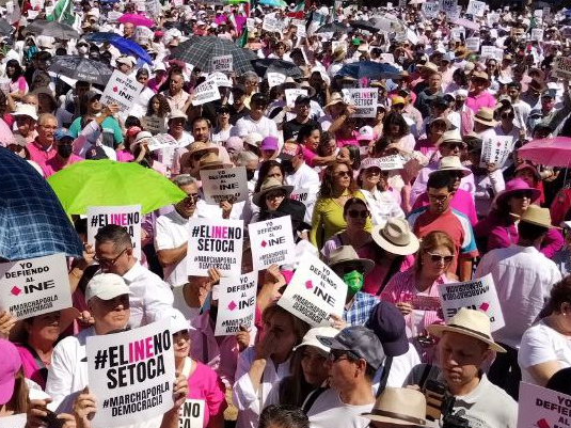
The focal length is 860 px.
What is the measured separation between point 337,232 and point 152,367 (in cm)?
333

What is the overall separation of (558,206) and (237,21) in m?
18.2

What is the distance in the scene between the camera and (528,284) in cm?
551

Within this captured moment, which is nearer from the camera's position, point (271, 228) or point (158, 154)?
point (271, 228)

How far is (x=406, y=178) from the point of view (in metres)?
8.27

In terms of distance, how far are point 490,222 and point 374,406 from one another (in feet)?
11.0

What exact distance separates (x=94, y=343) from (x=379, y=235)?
2.71 meters

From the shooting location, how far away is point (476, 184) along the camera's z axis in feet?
28.2

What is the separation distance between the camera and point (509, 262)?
18.4 ft

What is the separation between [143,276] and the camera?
4788mm

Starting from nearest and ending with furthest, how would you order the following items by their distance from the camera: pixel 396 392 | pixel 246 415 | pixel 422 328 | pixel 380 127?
pixel 396 392 → pixel 246 415 → pixel 422 328 → pixel 380 127

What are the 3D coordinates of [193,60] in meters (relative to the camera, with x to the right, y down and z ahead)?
(-1.38, -2.30, 12.85)

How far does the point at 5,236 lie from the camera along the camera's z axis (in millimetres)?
4238

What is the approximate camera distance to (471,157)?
8770 mm

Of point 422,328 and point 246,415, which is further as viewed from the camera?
point 422,328

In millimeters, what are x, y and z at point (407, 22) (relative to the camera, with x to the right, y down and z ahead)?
(3559, -5704, 26544)

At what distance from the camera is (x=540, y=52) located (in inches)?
840

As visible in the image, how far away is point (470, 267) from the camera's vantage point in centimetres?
614

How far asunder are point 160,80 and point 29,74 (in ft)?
7.81

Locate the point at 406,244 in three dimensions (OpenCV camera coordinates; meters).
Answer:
(0.74, 0.19, 5.57)

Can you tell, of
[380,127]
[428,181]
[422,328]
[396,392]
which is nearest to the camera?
[396,392]

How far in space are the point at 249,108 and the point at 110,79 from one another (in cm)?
175
